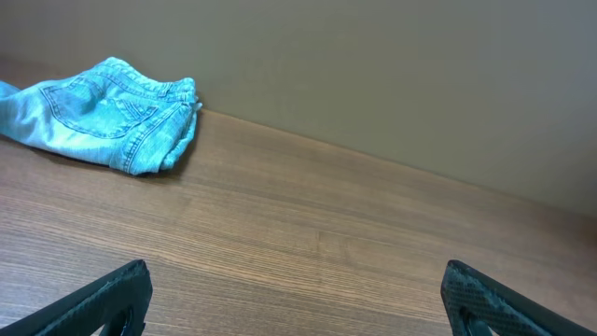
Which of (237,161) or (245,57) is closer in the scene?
(237,161)

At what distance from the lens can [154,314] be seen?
0.24 meters

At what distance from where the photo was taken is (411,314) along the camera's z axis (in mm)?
321

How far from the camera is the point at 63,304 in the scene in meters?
0.07

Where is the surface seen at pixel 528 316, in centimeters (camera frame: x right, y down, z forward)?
(4.7, 3.0, 6.2)

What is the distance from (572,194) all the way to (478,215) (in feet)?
1.01

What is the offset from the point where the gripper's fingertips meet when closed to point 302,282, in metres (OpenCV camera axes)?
(0.004, 0.084, 0.218)

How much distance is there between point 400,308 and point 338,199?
0.18 m

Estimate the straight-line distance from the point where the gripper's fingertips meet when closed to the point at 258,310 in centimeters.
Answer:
20.4

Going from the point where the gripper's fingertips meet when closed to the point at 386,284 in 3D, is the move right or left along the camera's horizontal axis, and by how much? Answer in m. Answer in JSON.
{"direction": "right", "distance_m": 0.101}

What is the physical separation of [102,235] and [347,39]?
0.45 metres

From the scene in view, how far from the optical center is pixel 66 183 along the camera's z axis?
327 millimetres

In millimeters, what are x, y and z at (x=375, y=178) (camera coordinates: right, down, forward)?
(139, 18, 557)

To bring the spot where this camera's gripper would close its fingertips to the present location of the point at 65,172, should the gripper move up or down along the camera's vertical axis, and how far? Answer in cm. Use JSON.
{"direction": "up", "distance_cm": 3.0}

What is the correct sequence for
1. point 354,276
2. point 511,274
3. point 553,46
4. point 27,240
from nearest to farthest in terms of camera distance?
1. point 27,240
2. point 354,276
3. point 511,274
4. point 553,46

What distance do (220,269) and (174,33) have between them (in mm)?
417

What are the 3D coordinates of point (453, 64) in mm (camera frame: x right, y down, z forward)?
(272, -184, 532)

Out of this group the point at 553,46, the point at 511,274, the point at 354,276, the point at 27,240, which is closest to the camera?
the point at 27,240

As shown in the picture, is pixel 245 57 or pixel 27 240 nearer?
pixel 27 240

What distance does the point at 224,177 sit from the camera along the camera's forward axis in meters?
0.42

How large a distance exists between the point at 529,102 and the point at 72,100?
75.6 centimetres

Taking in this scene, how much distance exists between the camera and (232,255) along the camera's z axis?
0.32 metres

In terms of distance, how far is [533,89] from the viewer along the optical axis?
21.71 inches

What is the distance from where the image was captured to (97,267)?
10.22 inches

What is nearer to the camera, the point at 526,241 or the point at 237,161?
the point at 237,161

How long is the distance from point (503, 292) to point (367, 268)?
0.994 feet

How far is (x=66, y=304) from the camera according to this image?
0.07 metres
